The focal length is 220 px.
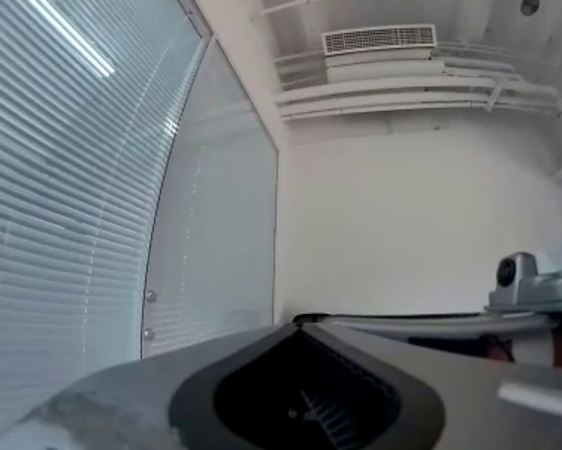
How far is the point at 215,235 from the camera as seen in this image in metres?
1.036

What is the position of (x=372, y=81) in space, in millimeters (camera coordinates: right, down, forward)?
(800, -1251, 1649)

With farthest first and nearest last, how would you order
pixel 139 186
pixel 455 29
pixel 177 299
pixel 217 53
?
pixel 455 29
pixel 217 53
pixel 177 299
pixel 139 186

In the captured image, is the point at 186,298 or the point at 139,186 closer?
the point at 139,186

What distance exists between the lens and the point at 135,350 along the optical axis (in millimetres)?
560

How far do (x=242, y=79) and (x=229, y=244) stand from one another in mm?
1074

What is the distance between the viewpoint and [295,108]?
1.989 m

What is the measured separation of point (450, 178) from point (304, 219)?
4.872 feet

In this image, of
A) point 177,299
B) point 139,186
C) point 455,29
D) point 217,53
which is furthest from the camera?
point 455,29

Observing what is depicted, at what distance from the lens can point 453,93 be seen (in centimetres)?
159.4

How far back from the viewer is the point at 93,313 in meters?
0.457

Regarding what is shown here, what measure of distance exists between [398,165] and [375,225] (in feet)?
2.192

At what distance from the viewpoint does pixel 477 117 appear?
1863 mm

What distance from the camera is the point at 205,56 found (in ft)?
3.039

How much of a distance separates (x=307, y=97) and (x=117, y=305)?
2.051m

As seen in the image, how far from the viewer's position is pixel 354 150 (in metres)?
2.158

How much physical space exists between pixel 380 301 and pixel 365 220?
70.6cm

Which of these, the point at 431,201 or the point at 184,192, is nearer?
the point at 184,192

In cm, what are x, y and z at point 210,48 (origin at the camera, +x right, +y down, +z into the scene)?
(-38.4, -91.2, 95.2)

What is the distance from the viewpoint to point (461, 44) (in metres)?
1.430

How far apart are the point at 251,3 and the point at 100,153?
1940 mm

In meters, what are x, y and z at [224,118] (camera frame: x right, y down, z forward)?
(-0.313, -0.578, 1.139)

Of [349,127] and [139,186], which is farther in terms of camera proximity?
[349,127]
